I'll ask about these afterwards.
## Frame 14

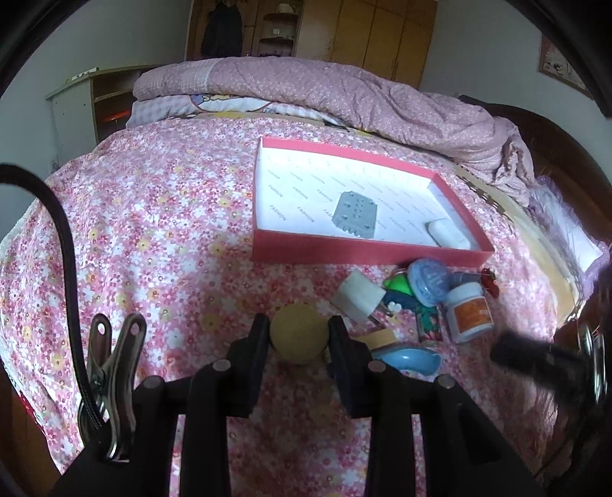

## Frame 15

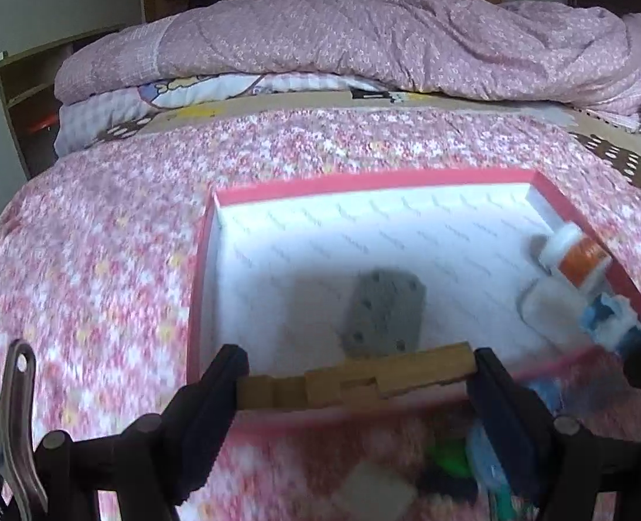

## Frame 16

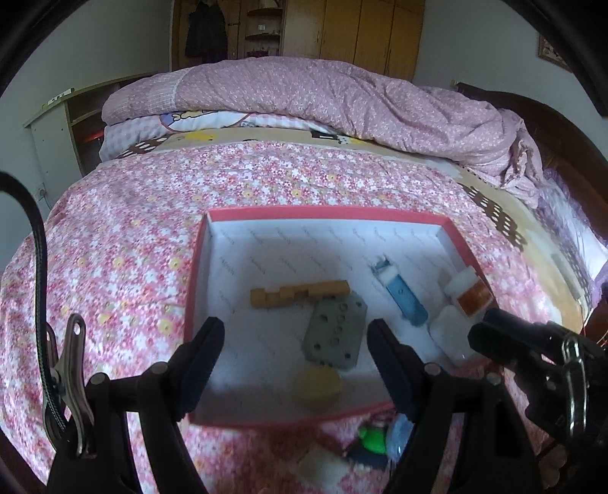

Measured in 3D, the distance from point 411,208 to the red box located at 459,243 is 98 mm.
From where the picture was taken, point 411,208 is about 302 mm away.
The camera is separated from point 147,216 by 233 mm.
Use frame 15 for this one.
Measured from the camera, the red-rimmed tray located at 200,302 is 195 mm away.
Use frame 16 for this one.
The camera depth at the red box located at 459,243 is 226 mm.
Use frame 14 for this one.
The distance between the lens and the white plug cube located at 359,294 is 150 mm.
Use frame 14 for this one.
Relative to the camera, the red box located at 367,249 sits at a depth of 175 mm.
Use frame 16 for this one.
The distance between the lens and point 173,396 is 61 mm.
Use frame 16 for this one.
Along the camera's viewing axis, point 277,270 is 201 mm out.
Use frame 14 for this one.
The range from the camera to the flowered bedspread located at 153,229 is 181 mm.
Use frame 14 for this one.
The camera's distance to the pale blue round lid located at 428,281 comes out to 163 mm.
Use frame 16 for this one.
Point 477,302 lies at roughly 165 mm from the camera.
